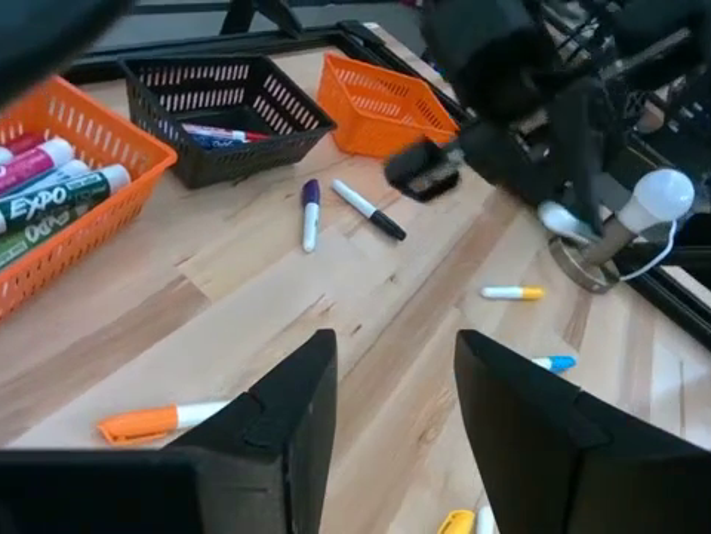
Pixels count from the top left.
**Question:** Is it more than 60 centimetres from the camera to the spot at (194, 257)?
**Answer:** No.

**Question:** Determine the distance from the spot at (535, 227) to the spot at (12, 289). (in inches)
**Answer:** Close to 22.4 inches.

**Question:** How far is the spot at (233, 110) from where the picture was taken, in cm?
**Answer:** 48.0 centimetres or so.

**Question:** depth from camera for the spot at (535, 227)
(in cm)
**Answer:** It's 63.0 centimetres away.

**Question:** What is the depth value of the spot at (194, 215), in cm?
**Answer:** About 37.1 centimetres from the camera.

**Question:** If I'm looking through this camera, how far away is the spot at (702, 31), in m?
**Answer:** Roughly 0.258 metres.

